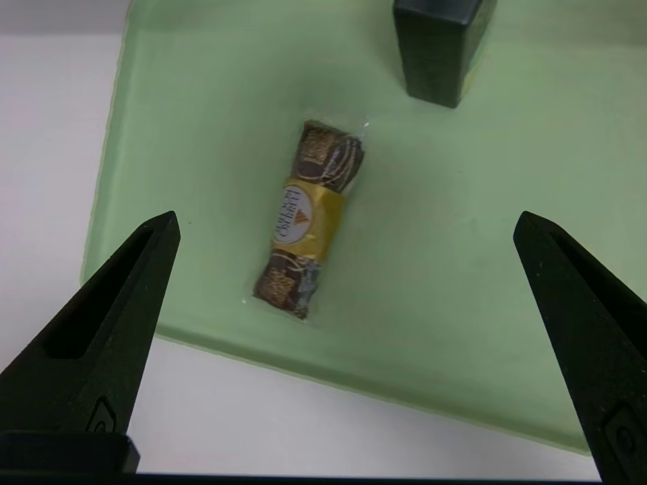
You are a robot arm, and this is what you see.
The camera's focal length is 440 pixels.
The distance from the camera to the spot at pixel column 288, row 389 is 12 in.
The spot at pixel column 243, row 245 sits 12 in from the camera.
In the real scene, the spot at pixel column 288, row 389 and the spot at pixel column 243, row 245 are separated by 4 in, point to point.
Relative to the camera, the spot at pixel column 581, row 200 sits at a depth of 10 in.
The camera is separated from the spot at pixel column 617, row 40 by 10 in.
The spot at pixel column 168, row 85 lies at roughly 13 in from the camera.
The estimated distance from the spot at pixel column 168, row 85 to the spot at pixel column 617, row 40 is 12 in.
